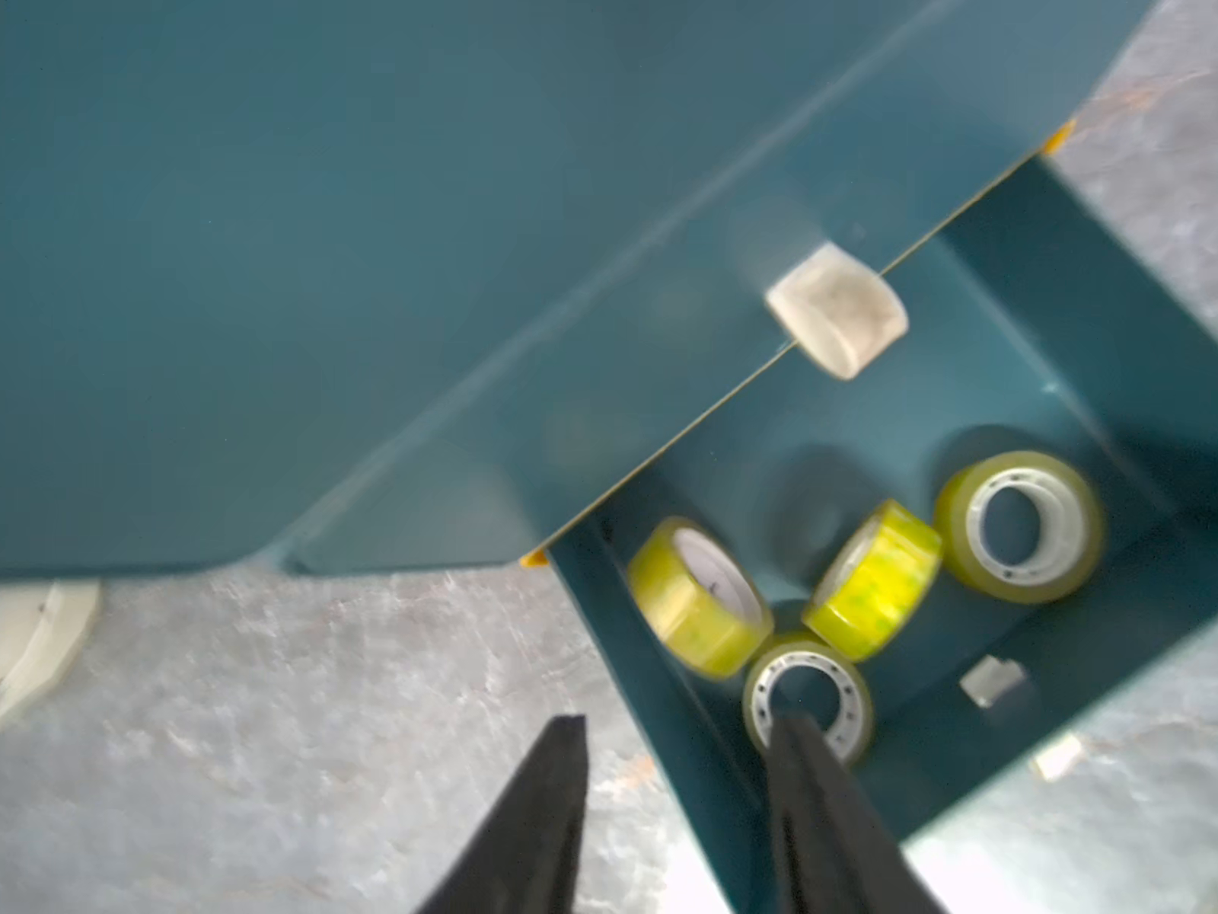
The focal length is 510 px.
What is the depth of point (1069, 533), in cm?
17.1
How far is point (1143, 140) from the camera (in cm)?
20.5
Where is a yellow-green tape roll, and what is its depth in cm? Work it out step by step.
Location: (884, 569)
Endpoints: (832, 645), (920, 520)
Apparent size = √((920 − 832)² + (645 − 520)²) = 153 px
Actual size ≈ 4.6 cm
Depth = focal length × actual size ÷ apparent size = 510 × 4.6 ÷ 153 = 15.3 cm
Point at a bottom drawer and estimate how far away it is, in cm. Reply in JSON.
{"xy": [1051, 353], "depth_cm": 18.6}
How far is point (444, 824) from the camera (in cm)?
20.9
